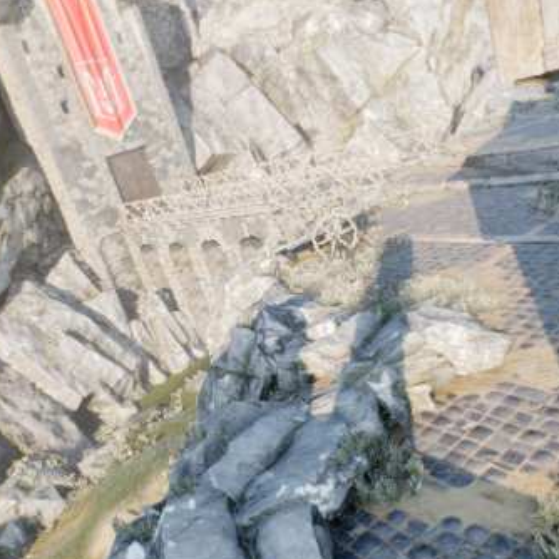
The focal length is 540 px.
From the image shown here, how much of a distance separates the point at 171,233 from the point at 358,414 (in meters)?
23.6

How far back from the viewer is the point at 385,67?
36.9m

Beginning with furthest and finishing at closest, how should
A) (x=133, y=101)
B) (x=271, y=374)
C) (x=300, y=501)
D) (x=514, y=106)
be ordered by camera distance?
(x=133, y=101)
(x=514, y=106)
(x=271, y=374)
(x=300, y=501)

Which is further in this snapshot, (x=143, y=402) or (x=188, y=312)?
(x=188, y=312)

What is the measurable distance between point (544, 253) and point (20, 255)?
2606 centimetres

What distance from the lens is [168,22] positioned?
124ft

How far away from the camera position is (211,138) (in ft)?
121

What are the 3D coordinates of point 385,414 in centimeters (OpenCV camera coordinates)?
(136, 176, 707)

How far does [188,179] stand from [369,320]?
25234 millimetres

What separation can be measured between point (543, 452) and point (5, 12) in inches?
1223

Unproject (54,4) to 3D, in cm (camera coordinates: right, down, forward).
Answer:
(-1235, -1499, 2873)

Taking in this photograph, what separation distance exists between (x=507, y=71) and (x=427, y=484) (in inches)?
176

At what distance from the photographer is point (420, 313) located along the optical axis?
846 centimetres

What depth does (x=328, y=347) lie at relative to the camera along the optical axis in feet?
29.2

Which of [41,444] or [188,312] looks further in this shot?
[188,312]

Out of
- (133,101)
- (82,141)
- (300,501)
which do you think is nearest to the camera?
(300,501)

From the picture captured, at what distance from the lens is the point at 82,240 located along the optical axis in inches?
1218

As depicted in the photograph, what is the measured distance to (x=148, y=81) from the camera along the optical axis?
109ft

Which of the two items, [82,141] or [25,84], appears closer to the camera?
[25,84]

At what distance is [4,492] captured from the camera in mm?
20606

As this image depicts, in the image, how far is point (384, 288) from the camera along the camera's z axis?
1025 centimetres

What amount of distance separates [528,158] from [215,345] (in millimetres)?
12740

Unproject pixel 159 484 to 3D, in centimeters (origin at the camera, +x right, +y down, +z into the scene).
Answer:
(-437, 740, 1897)
